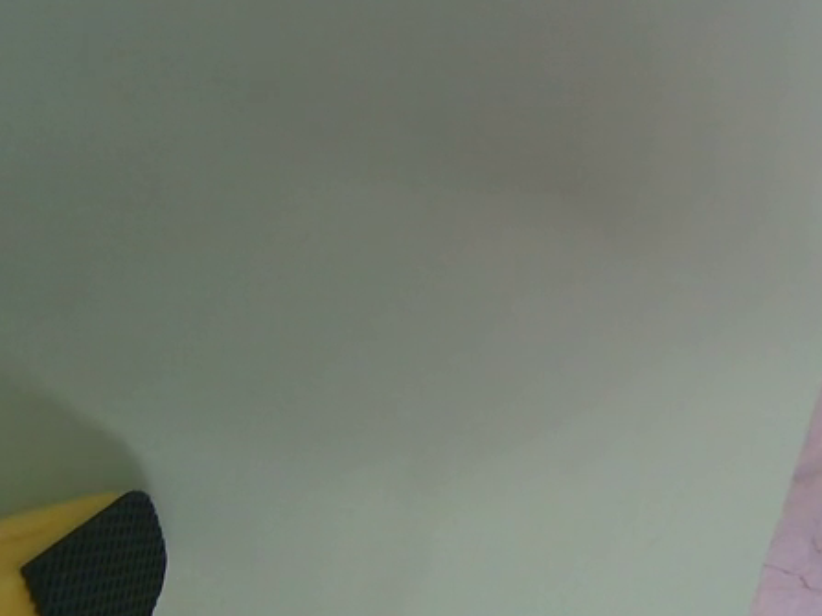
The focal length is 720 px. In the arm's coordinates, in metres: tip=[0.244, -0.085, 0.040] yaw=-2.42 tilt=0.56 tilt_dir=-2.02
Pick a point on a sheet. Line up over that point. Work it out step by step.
Sheet: at (442, 217)
Spot straight below the gripper: (432, 450)
Error right in the image ≈ 0.003 m
Error up in the image ≈ 0.036 m
Image right, in the arm's axes = (cos(yaw), sin(yaw)) = (cos(-2.42), sin(-2.42)) = (-0.751, -0.661)
Image up, in the arm's axes = (-sin(yaw), cos(yaw)) = (0.661, -0.751)
Move = error right * image right + error up * image up = 0.003 * (-0.751, -0.661) + 0.036 * (0.661, -0.751) = (0.022, -0.029) m
Target = tip + move = (0.244, -0.085) + (0.022, -0.029) = (0.266, -0.114) m
Length of the move = sqrt(0.022^2 + (-0.029)^2) = 0.036 m
Lined up before moving (within 0.02 m)? 0.036 >= 0.02, so no
